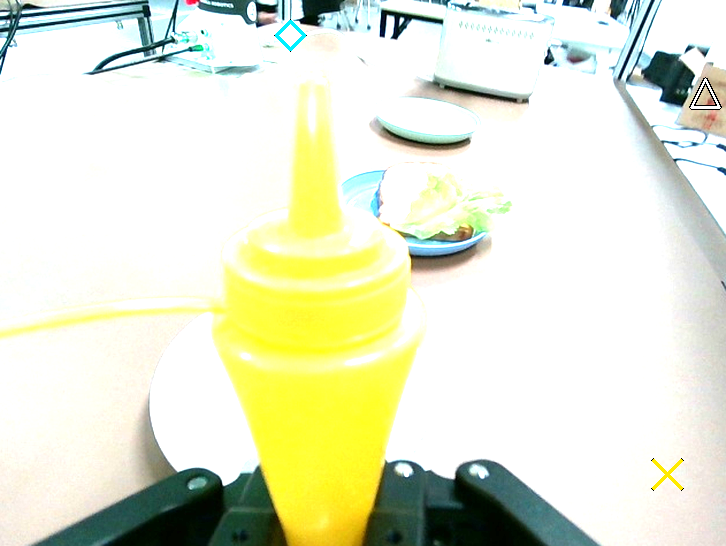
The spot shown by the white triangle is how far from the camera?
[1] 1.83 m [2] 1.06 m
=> 2
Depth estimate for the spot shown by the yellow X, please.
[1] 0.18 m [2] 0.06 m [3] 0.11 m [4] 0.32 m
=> 4
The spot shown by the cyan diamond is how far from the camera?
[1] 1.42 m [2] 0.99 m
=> 1
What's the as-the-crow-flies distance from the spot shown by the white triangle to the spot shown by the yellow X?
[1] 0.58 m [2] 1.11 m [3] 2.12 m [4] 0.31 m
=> 2
